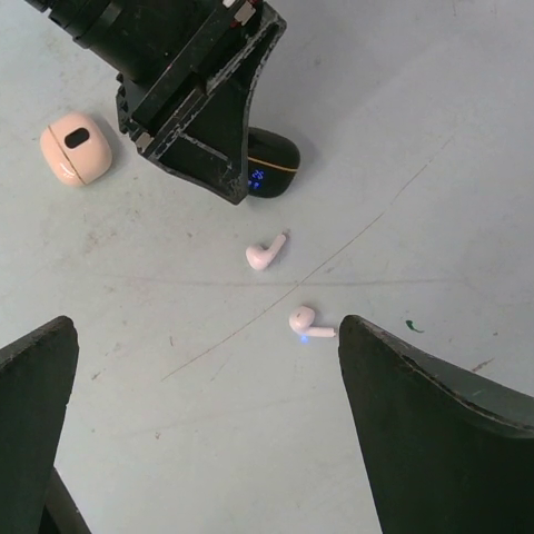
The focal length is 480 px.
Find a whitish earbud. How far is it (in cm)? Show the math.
Location: (303, 316)
Endpoints: (294, 311), (321, 336)
Apparent size = sqrt((321 - 294)^2 + (336 - 311)^2) = 37 px
Real size ≈ 2.4 cm
Distance from the camera = focal length * real size / apparent size = 480 * 2.4 / 37 = 31.1 cm
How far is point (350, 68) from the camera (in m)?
0.353
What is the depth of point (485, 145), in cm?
33.0
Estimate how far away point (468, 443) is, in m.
0.074
